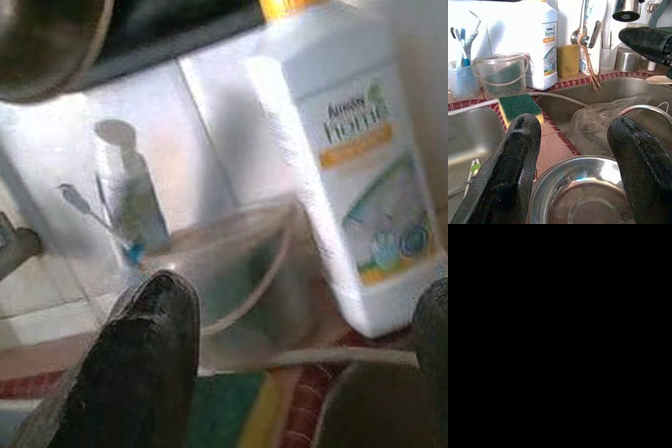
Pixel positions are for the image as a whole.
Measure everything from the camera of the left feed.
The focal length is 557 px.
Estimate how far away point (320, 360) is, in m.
0.361
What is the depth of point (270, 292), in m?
0.359
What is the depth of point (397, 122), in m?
0.312
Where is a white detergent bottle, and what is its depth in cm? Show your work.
Location: (349, 207)
Endpoints: (297, 189), (417, 142)
Size in pixels = sqrt((417 - 297)^2 + (189 - 142)^2) = 129 px
Real size ≈ 7.4 cm
Depth = focal length * real size / size in pixels = 557 * 7.4 / 129 = 32.0 cm
